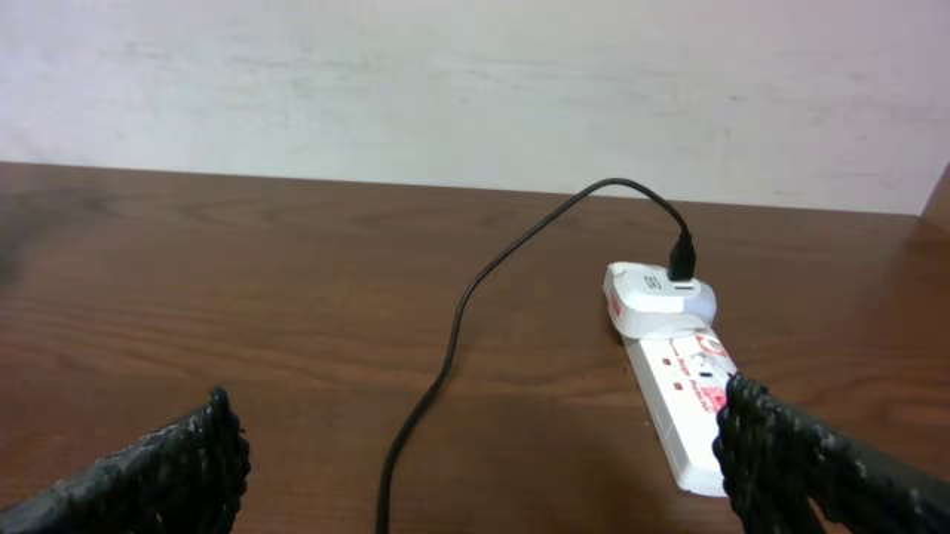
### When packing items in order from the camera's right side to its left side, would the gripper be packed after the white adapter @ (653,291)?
yes

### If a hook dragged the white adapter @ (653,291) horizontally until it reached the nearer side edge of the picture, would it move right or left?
right

